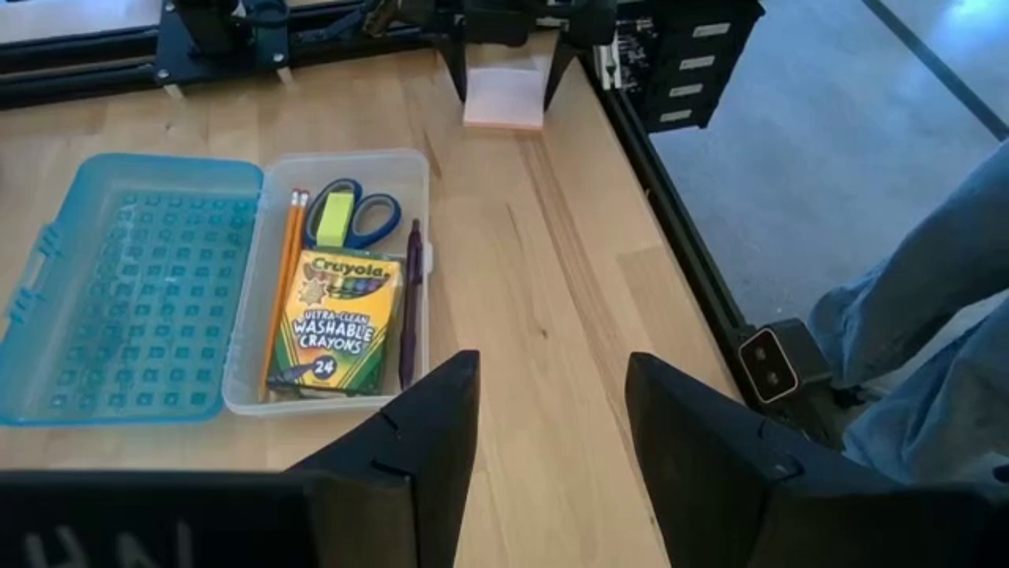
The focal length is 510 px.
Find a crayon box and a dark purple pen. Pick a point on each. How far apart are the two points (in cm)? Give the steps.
Crayon box: at (336, 322), depth: about 34.7 cm
Dark purple pen: at (409, 300), depth: about 37.6 cm
Gap in the image plane: about 4.6 cm
Depth gap = 37.6 - 34.7 = 2.9 cm
Straight-line distance = sqrt(gap in the image plane^2 + depth gap^2) = sqrt(4.6^2 + 2.9^2) = 5.4 cm
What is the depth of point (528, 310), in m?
0.40
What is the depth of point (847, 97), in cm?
172.0
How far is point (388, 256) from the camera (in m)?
0.39
